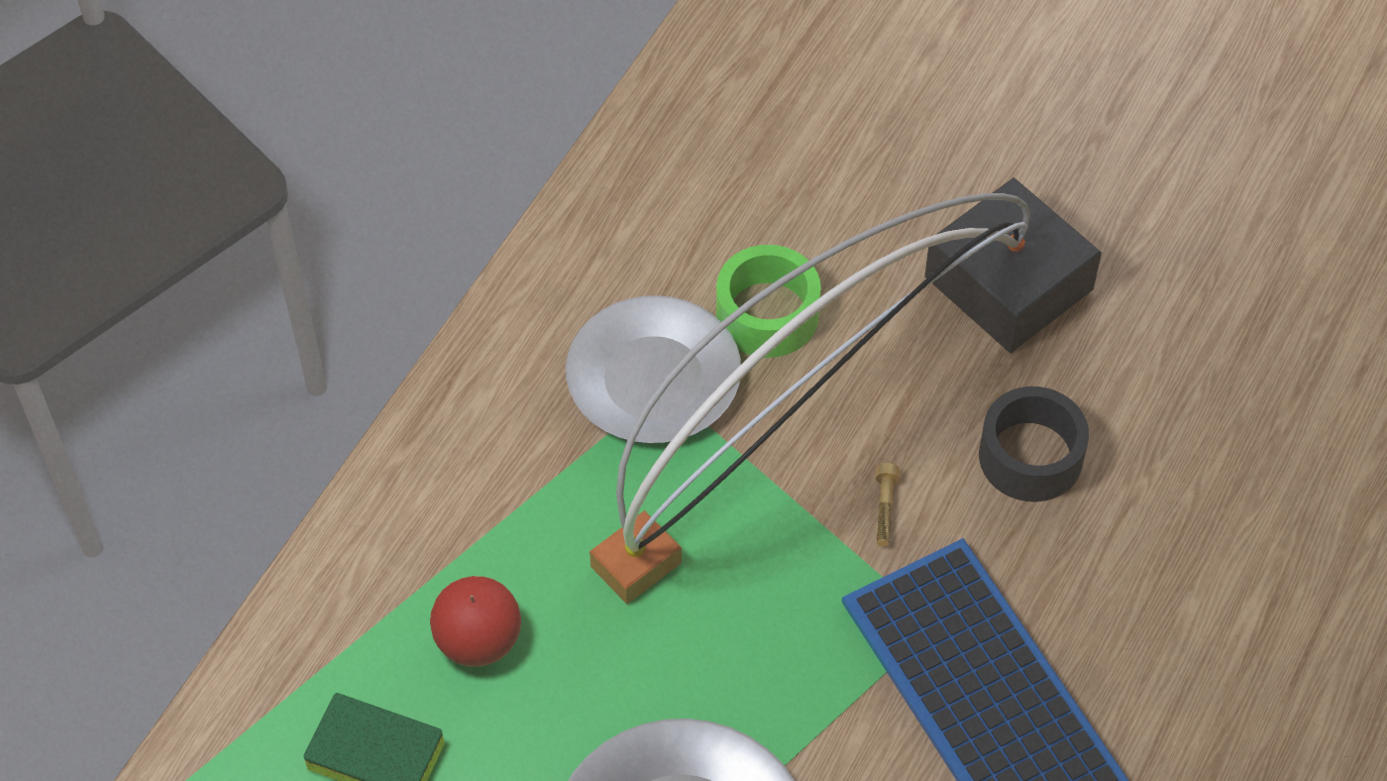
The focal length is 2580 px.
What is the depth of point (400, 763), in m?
2.255
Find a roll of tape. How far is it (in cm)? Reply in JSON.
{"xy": [766, 271], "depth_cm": 254.5}
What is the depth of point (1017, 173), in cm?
263.5
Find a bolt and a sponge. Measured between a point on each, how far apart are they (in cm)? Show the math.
Bolt: pixel (887, 483), depth ≈ 241.9 cm
Sponge: pixel (372, 743), depth ≈ 226.5 cm
Gap across the image ≈ 51.5 cm
Depth gap = 241.9 - 226.5 = 15.4 cm
Total distance = sqrt(gap across the image^2 + depth gap^2) = sqrt(51.5^2 + 15.4^2) = 53.8 cm
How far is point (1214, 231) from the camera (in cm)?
259.6
